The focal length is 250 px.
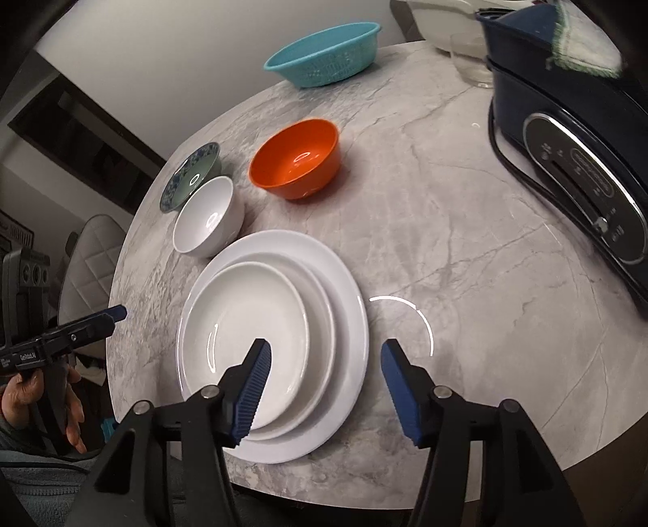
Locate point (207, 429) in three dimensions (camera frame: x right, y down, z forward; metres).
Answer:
(-0.034, 0.043, 0.056)

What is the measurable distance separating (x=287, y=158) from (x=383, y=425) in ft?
1.015

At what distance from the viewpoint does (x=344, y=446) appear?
0.548ft

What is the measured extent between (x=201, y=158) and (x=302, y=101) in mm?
216

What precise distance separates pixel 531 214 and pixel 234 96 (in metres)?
1.121

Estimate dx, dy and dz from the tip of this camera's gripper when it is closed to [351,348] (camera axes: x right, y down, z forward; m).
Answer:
(0.017, 0.012, 0.044)

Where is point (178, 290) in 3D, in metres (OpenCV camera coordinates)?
(-0.215, 0.015, 0.319)

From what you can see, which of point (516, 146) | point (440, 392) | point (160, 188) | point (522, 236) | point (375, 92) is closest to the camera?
point (440, 392)

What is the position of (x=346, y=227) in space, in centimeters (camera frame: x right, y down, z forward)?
(2.0, -5.2, 23.9)

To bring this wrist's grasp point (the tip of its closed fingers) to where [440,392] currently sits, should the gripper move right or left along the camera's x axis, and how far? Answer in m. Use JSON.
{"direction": "right", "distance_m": 0.038}

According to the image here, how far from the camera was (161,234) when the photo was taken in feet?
1.344

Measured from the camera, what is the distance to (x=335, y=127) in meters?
0.228

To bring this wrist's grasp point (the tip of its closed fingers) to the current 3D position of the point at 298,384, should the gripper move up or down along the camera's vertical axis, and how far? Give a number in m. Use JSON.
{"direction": "down", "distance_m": 0.032}

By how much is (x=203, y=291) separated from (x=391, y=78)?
0.443 meters

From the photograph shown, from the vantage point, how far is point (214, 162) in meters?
0.312

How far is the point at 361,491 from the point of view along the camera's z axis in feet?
0.479

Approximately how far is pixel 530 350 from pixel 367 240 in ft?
0.564

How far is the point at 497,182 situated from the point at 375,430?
0.251 meters

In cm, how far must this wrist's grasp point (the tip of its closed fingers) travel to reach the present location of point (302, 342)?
7.4

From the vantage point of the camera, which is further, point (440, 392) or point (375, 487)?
point (375, 487)

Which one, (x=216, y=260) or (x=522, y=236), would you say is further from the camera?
(x=216, y=260)

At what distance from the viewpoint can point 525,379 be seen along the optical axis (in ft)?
0.426

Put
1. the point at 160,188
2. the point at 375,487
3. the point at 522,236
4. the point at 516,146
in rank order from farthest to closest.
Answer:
the point at 160,188 → the point at 516,146 → the point at 522,236 → the point at 375,487

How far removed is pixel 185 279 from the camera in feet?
1.049

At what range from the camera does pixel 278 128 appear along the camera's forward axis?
1.211 ft

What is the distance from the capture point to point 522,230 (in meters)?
0.166
